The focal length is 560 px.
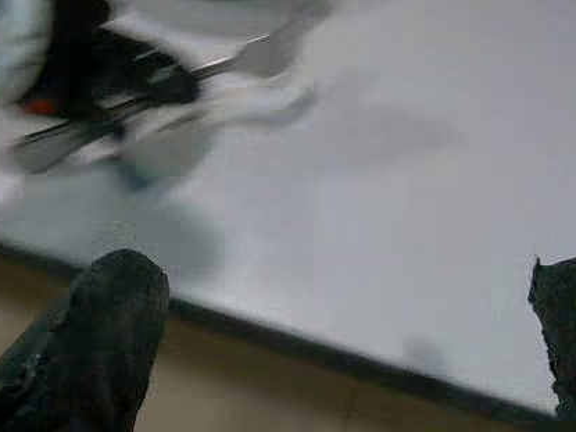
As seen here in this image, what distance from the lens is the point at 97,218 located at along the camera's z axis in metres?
0.250

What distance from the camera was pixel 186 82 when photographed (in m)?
0.283

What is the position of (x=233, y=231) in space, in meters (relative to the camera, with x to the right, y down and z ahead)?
(-0.024, 0.007, 0.250)

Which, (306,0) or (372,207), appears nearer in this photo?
(372,207)

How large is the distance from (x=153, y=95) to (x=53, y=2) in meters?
0.066

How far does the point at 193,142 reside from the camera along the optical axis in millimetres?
293

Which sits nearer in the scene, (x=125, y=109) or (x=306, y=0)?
(x=125, y=109)

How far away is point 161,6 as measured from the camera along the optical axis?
16.20 inches

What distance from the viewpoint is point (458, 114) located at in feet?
1.082

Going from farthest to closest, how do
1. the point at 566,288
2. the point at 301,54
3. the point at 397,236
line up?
the point at 301,54
the point at 397,236
the point at 566,288

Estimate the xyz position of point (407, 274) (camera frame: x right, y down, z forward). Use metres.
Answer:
(0.050, 0.025, 0.234)

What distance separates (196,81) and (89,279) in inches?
8.62

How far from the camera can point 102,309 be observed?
0.081m

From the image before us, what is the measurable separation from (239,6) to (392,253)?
0.261m

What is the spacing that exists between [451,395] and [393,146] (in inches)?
5.57

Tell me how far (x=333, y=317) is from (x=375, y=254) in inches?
1.55

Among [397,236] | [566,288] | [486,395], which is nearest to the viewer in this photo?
[566,288]

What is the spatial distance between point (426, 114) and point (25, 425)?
30.0 centimetres

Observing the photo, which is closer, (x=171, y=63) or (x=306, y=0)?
(x=171, y=63)

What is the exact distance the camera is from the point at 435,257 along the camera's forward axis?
241 millimetres

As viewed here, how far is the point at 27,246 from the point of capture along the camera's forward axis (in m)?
0.237

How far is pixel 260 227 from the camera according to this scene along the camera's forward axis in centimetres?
25.3

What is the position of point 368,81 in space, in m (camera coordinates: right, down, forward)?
(0.050, -0.084, 0.352)
